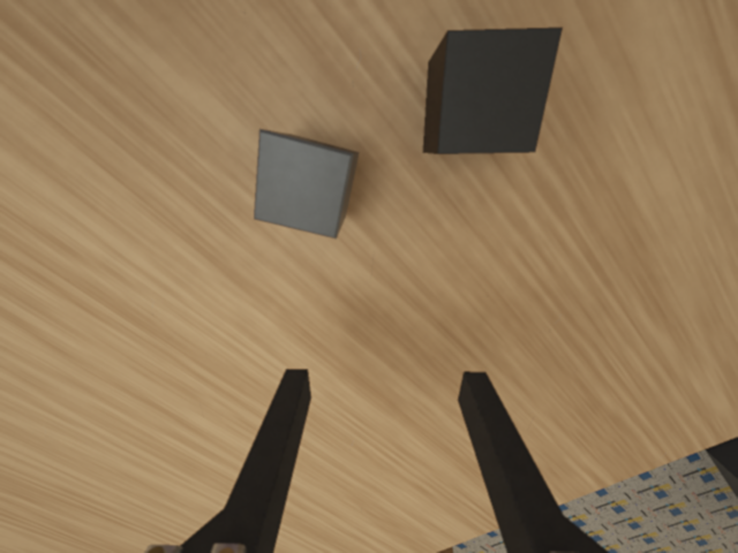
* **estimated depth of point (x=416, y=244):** 145 mm.
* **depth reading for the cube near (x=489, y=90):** 88 mm.
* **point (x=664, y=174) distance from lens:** 128 mm.
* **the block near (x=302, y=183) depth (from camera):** 96 mm.
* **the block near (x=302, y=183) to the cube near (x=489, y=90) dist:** 68 mm.
